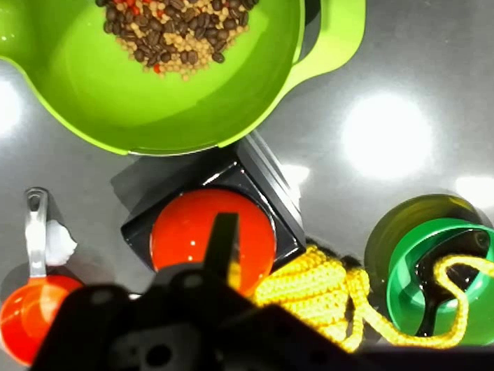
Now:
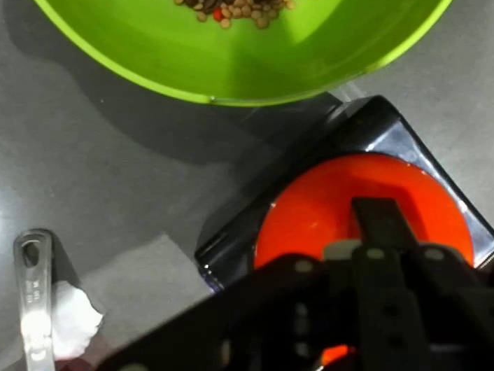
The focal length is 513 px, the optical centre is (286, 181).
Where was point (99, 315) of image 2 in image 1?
[75, 243]
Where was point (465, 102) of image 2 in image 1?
[322, 139]
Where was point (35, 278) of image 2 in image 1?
[36, 217]
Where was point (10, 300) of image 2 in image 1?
[21, 227]
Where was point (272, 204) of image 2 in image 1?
[162, 211]
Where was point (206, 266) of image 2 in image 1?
[127, 239]
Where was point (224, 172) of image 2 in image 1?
[158, 166]
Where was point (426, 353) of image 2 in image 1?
on the gripper
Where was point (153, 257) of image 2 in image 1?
[111, 213]
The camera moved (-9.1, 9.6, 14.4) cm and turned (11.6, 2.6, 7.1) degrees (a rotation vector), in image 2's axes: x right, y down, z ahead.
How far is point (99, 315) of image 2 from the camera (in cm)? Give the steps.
Match in image 1: (75, 243)
Lens distortion: small
Corrected for the turn = (75, 243) rotated by (-11.6, -2.6, -7.1) degrees = (52, 385)
Disparity in y = 385 - 315 = 70 px
Pixels from centre = 385 - 181 = 204 px
Depth = (focal length * move down - pixels from centre * move ahead) / disparity = (513 * 9.6 - 204 * 14.4) / 70 = (4924.8 - 2937.6) / 70 = 1987.2 / 70 = 28.4 cm
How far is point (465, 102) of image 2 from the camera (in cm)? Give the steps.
Match in image 1: (322, 139)
Lens distortion: small
Corrected for the turn = (322, 139) rotated by (-11.6, -2.6, -7.1) degrees = (300, 240)
Disparity in x = 300 - 465 = -165 px
Pixels from centre = 300 - 286 = 14 px
Depth = (focal length * move right - pixels from centre * move ahead) / disparity = (513 * (-9.1) - 14 * 14.4) / (-165) = (-4668.3 - 201.6) / (-165) = -4869.9 / (-165) = 29.5 cm
